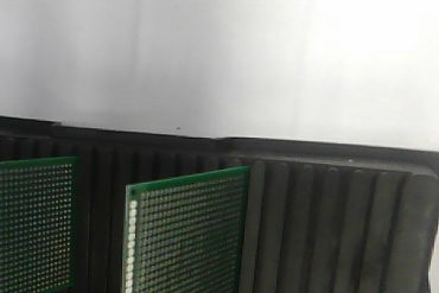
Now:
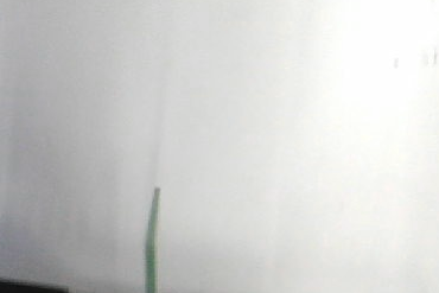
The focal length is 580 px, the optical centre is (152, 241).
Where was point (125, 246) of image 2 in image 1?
[111, 76]
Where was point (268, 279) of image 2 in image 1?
[252, 101]
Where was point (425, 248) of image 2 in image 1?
[418, 55]
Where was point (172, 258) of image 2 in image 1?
[157, 85]
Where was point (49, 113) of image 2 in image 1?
out of view
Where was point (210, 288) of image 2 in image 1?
[194, 114]
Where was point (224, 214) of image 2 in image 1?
[208, 35]
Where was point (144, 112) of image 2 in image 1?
out of view
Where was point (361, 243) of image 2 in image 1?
[349, 56]
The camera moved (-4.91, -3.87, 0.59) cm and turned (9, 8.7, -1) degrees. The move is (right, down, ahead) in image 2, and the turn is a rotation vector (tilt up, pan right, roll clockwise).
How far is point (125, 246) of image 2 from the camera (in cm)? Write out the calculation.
Same point in image 1: (111, 76)
Lens distortion: small
Corrected for the turn = (111, 76) rotated by (-9, -8.7, 1) degrees = (26, 167)
Parallax in x = 26 - 125 = -99 px
Pixels from centre = 26 - 152 = -126 px
Depth = (focal length * move right - pixels from centre * move ahead) / parallax = (580 * (-4.91) - (-126) * 0.59) / (-99) = (-2847.8 - (-74.34)) / (-99) = -2773.46 / (-99) = 28.0 cm
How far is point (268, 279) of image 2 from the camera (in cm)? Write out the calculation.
Same point in image 1: (252, 101)
Lens distortion: small
Corrected for the turn = (252, 101) rotated by (-9, -8.7, 1) degrees = (163, 197)
Parallax in x = 163 - 268 = -105 px
Pixels from centre = 163 - 152 = 11 px
Depth = (focal length * move right - pixels from centre * move ahead) / parallax = (580 * (-4.91) - 11 * 0.59) / (-105) = (-2847.8 - 6.49) / (-105) = -2854.29 / (-105) = 27.2 cm
